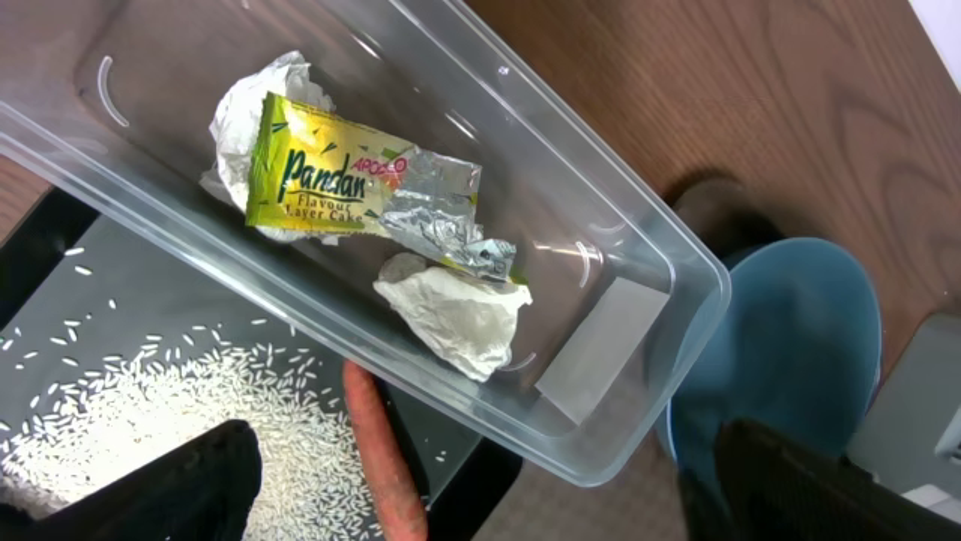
how much further does the gripper need to advance to be level with the white tissue at pixel (458, 308)
Measure in metres. Answer in a sentence.
Answer: For the fingertips to be even with the white tissue at pixel (458, 308), the arm must advance 0.156 metres.
In this picture, the white tissue at pixel (458, 308) is left of the gripper or right? Answer in a sentence.
Answer: Relative to the gripper, the white tissue at pixel (458, 308) is on the left.
